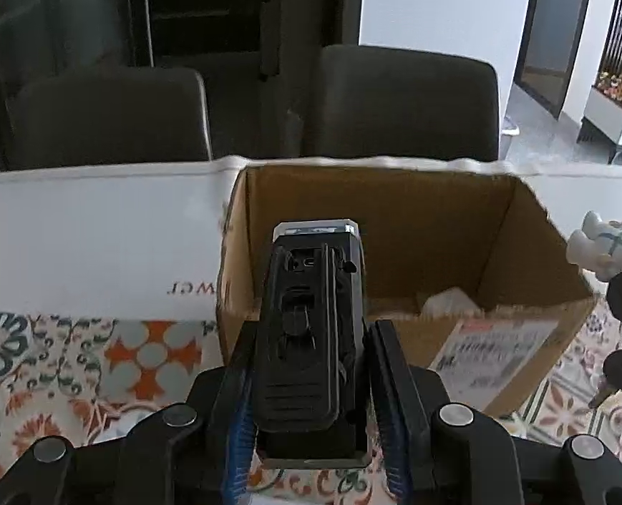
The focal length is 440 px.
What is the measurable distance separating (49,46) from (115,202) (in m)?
1.242

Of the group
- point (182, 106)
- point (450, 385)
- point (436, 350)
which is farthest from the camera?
point (182, 106)

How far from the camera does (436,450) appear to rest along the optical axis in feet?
0.249

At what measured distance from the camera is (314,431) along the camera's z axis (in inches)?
3.89

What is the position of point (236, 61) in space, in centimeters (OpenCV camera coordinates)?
(-56.4, -142.2, 305.1)

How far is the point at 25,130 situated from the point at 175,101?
0.292 meters

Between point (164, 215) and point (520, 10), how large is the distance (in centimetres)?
140.8

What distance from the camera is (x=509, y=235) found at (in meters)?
0.361

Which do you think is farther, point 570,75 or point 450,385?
point 570,75

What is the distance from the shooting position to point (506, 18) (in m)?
1.268

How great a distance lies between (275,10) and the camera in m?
1.440

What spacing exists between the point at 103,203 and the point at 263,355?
533 mm

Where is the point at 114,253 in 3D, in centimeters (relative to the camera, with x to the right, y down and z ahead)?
(-22.9, 0.4, 48.0)

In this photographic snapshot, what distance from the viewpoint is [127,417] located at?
33.1 centimetres

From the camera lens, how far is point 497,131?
798mm

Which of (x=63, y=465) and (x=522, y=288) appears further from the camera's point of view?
(x=522, y=288)

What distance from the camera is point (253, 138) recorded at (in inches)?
84.77

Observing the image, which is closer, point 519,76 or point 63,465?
point 63,465

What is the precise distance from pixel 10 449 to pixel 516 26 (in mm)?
1705

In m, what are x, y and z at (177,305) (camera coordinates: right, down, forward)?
(-0.134, 0.054, 0.430)

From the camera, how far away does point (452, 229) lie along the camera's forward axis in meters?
0.378

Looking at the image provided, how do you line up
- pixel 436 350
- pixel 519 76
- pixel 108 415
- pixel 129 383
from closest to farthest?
pixel 436 350 → pixel 108 415 → pixel 129 383 → pixel 519 76

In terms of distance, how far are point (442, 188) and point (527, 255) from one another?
0.091 metres
